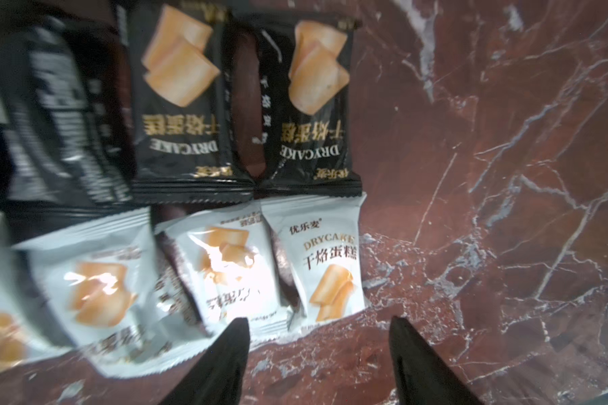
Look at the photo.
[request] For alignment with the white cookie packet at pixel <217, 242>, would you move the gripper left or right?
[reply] Left.
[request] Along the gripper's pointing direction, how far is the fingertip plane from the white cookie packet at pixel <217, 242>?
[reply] Roughly 2.9 cm.
